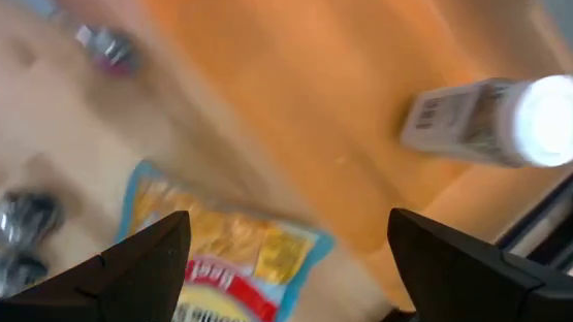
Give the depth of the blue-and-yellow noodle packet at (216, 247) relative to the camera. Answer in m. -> approximately 0.217 meters
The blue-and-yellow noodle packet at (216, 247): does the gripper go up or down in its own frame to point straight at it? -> down
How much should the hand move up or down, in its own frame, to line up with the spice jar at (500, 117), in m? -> up: 0.021 meters
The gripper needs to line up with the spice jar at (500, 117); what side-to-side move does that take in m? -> right: 0.114 meters
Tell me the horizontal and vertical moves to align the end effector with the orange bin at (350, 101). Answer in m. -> right: 0.055 meters, then up: 0.015 meters
